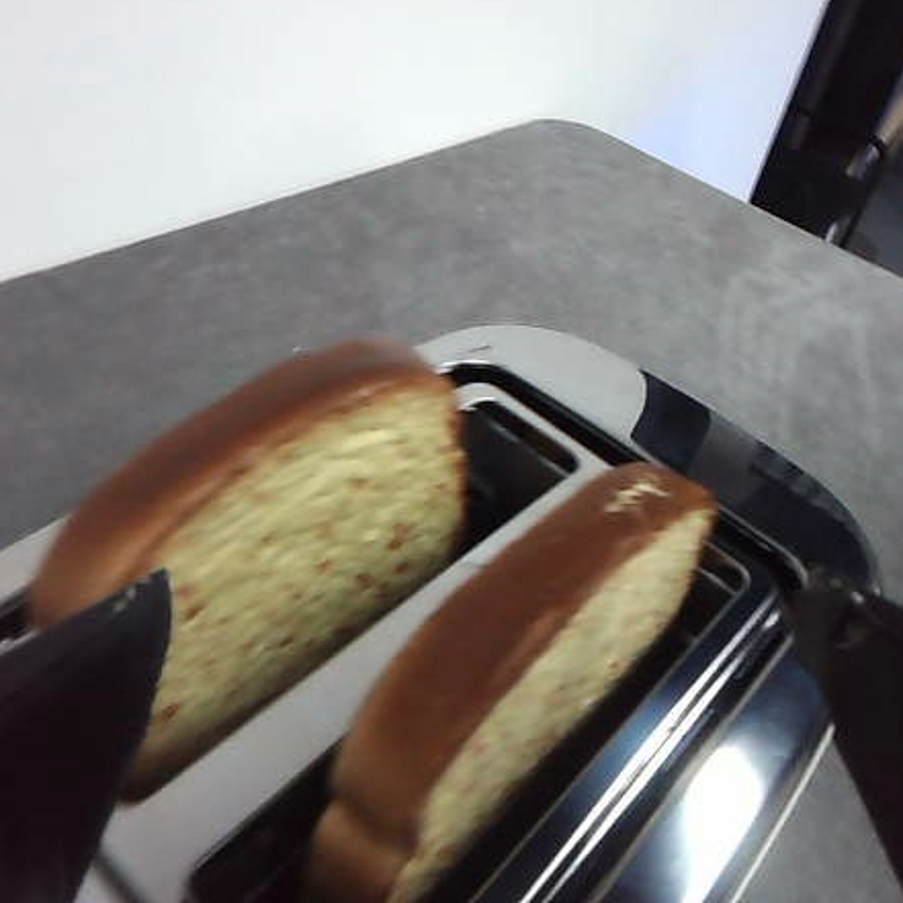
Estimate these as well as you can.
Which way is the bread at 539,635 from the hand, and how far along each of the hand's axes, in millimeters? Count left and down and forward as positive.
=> -9, 19, 19
